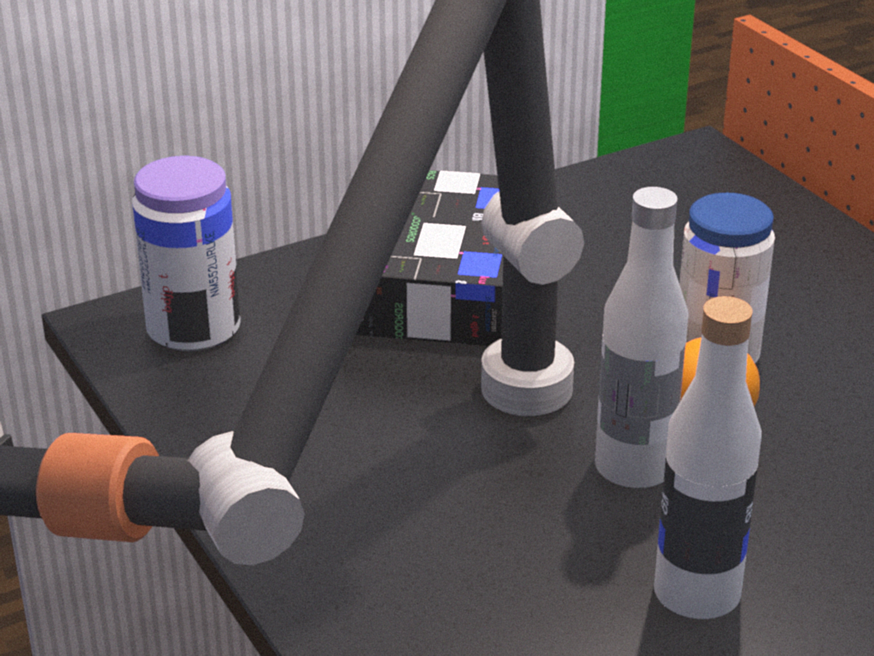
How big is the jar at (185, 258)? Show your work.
True span ≈ 16.0 cm
Edge pixels: (178, 156), (193, 350)
Span in the image = √((193 - 178)² + (350 - 156)²) = 195 px
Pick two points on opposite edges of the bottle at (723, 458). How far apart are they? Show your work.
True span ≈ 5.9 cm
Edge pixels: (666, 453), (757, 461)
Span in the image = √((757 - 666)² + (461 - 453)²) = 91 px
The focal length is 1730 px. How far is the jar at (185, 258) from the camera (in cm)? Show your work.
Distance = focal length × true span / span in the image = 1730 × 16.0 / 195 = 141.9 cm
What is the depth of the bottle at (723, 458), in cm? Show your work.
Distance = focal length × true span / span in the image = 1730 × 5.9 / 91 = 112.2 cm
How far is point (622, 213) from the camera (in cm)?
163.7
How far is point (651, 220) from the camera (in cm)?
118.6
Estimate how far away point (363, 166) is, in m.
1.098
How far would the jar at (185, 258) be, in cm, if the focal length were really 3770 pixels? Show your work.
Distance = focal length × true span / span in the image = 3770 × 16.0 / 195 = 309.3 cm
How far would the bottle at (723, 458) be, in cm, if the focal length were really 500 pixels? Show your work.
Distance = focal length × true span / span in the image = 500 × 5.9 / 91 = 32.4 cm
